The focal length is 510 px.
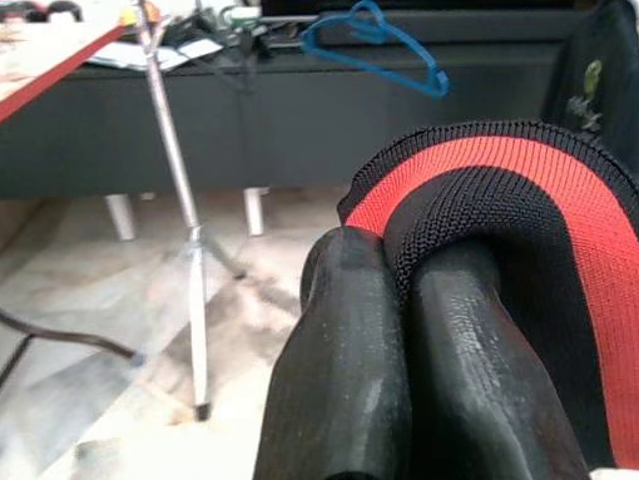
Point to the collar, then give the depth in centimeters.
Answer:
(541, 203), 8.5 centimeters

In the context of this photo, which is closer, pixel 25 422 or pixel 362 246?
pixel 362 246

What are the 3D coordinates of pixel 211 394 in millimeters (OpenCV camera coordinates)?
(-235, 336, 1152)

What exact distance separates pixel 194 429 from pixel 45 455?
0.284 metres

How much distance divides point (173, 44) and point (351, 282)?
1309 millimetres

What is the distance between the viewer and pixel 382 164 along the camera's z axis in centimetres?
10.6

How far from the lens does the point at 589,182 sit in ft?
0.286

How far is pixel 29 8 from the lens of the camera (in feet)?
4.658

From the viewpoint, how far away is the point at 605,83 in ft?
2.769

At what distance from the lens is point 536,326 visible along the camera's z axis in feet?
0.308

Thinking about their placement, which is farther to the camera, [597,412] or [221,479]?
[221,479]

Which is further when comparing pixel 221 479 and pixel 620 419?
pixel 221 479

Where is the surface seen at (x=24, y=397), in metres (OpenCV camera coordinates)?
(-0.640, 0.342, 1.173)

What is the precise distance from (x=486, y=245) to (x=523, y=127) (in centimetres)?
2.5

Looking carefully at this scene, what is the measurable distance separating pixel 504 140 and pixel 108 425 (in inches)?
46.68

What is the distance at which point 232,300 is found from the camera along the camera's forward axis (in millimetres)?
1394

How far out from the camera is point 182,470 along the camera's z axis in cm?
101.6

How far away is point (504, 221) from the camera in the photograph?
0.271 ft
